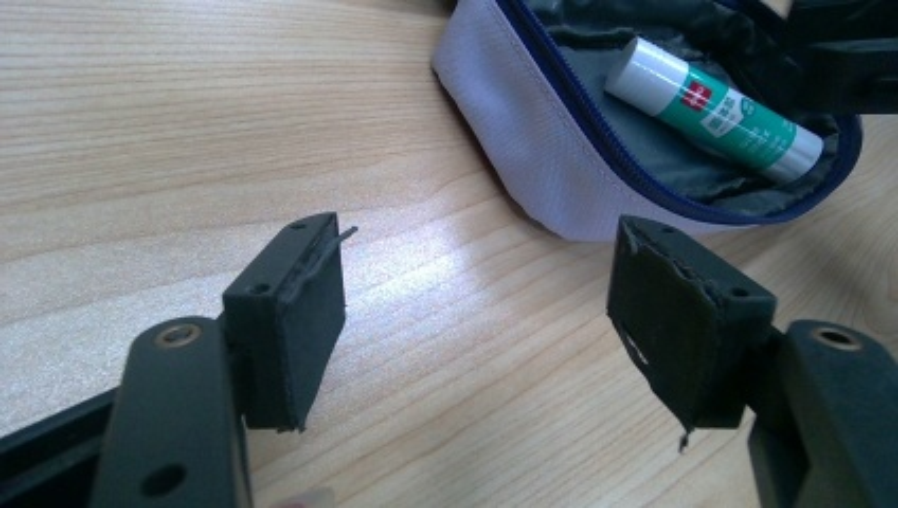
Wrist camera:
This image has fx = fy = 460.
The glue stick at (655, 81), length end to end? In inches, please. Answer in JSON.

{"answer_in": 3.9}

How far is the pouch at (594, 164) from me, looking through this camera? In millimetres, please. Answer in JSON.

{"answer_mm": 133}

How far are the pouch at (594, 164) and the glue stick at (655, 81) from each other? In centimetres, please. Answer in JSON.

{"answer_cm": 9.2}

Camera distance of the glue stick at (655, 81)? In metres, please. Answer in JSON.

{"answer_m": 0.196}

